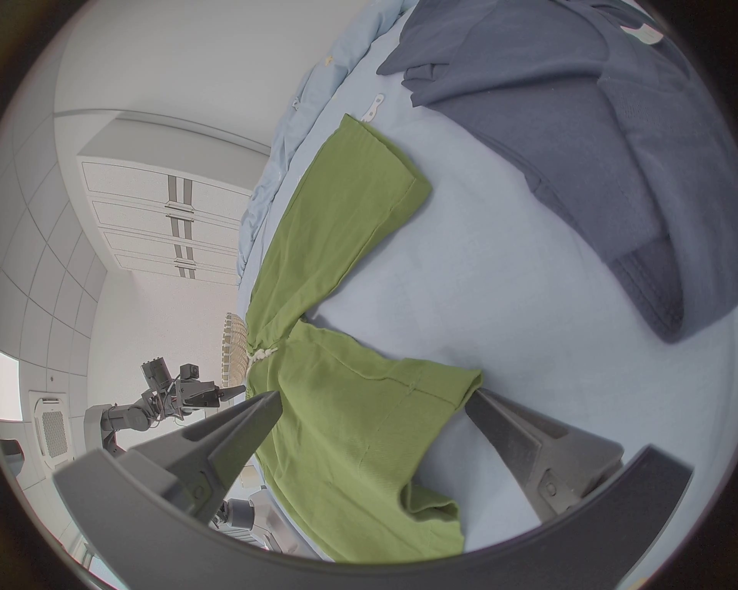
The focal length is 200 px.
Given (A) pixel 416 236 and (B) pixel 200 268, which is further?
(B) pixel 200 268

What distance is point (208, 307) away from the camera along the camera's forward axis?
88.80 inches

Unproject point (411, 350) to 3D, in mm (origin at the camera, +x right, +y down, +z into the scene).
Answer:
(25, 32, 111)

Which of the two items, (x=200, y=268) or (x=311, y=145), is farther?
(x=200, y=268)

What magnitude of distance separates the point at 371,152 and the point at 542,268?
0.172m

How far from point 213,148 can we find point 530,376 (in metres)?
1.897

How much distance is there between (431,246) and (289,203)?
0.351m

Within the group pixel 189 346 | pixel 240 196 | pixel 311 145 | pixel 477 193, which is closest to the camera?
pixel 477 193

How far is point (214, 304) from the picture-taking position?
2.266 m

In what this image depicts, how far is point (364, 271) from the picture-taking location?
0.509ft

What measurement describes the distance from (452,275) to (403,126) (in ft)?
0.485

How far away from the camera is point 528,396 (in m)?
0.061

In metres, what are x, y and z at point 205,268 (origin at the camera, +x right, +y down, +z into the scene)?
(-1.760, -0.286, 1.781)

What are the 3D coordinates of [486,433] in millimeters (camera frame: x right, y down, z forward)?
(48, 56, 64)

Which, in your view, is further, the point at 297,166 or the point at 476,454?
the point at 297,166

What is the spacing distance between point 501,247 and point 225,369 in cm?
61.5

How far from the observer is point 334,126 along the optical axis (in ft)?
0.931

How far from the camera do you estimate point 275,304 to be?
0.275m

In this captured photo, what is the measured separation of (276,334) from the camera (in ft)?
0.810

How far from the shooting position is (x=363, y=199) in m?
0.160

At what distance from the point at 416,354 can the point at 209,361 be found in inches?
140.31

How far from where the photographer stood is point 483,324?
8.2 centimetres

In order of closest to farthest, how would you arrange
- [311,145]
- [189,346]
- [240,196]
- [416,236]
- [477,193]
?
[477,193], [416,236], [311,145], [240,196], [189,346]
